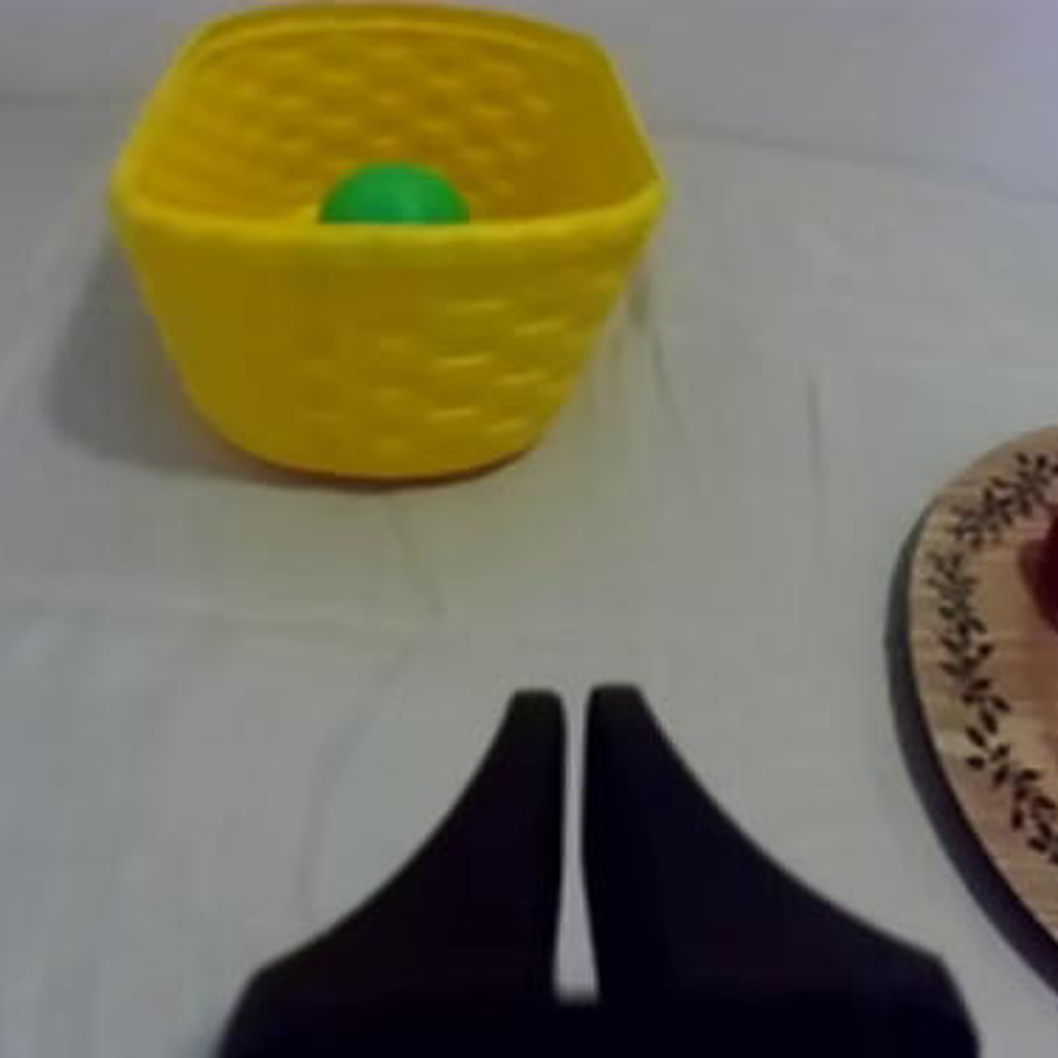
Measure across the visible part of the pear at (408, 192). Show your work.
Physical size ≈ 5.5 cm
Edge pixels: (330, 192), (460, 192)
Size in pixels = 460 - 330 = 130 px
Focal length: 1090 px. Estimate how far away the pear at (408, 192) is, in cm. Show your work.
Distance = focal length · physical size / size in pixels = 1090 · 5.5 / 130 = 46.1 cm
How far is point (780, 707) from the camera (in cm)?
36.6
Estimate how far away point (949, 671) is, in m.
0.368
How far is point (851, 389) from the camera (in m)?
0.491
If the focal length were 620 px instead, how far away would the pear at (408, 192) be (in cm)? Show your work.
Distance = focal length · physical size / size in pixels = 620 · 5.5 / 130 = 26.2 cm
